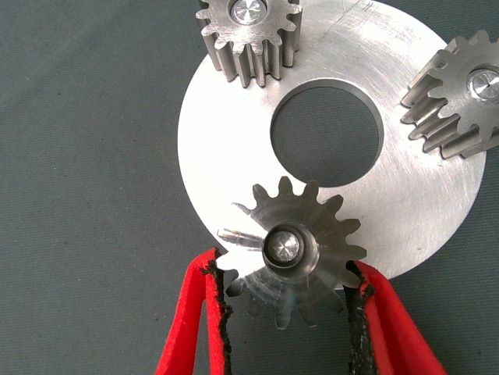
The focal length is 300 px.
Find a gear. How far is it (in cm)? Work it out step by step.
Pixel: (451, 99)
Edges: (450, 43), (450, 156)
Apparent size = 156 - 43 = 113 px
Physical size ≈ 4.5 cm
Distance = focal length * physical size / apparent size = 300 * 4.5 / 113 = 11.9 cm
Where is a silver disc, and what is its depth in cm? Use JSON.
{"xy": [366, 48], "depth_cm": 14.2}
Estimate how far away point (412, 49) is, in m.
0.14
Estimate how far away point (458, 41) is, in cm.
11.2
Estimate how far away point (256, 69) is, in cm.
13.2
